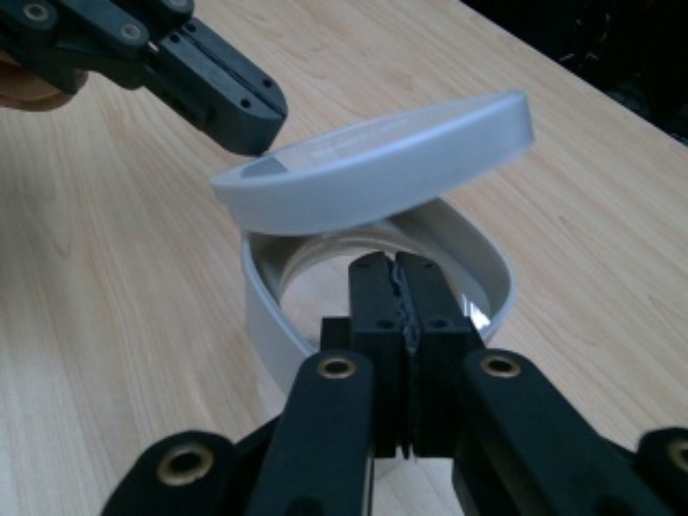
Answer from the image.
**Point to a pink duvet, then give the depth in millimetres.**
I'd need a view that shows the pink duvet, and this one doesn't.

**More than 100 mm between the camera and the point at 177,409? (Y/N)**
Y

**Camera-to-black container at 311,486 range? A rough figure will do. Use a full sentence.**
I'd need a view that shows the black container, and this one doesn't.

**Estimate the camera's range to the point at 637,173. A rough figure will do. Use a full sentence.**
Looking through the camera, the point at 637,173 is about 367 mm away.

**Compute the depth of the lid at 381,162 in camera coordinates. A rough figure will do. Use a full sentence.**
From the lens, the lid at 381,162 is about 98 mm away.

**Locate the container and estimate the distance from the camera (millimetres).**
482,263, 172 mm

